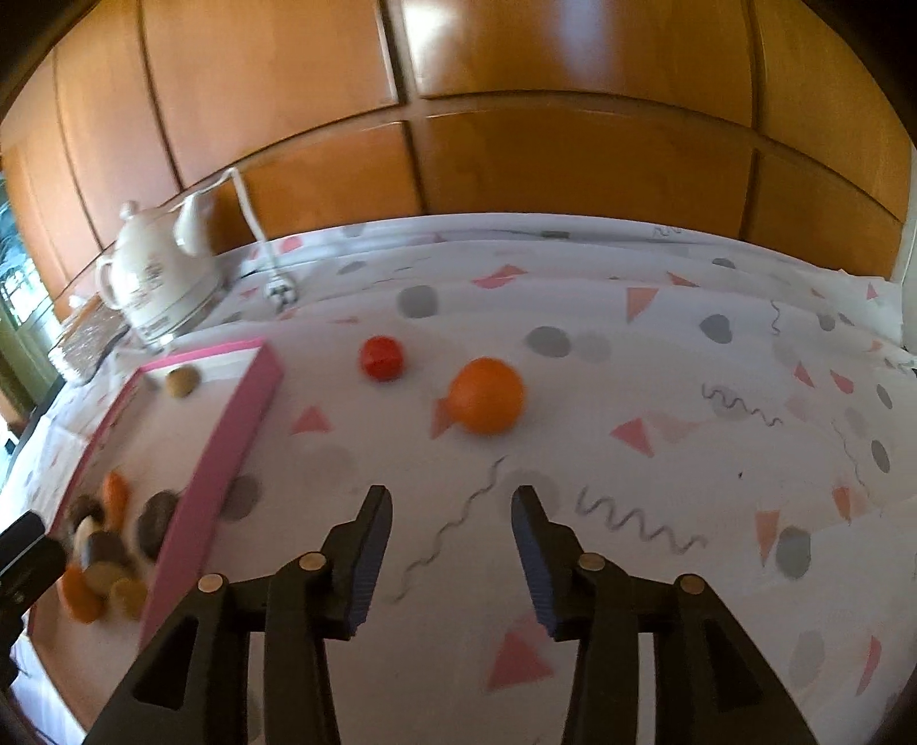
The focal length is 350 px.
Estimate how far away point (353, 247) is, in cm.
36.2
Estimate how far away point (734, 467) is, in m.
0.143
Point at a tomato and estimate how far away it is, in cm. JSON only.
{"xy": [380, 355], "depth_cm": 20.9}
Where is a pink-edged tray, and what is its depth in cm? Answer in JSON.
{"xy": [186, 446], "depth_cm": 20.0}
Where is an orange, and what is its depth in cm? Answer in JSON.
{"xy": [485, 399], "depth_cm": 16.7}
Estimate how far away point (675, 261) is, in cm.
27.4
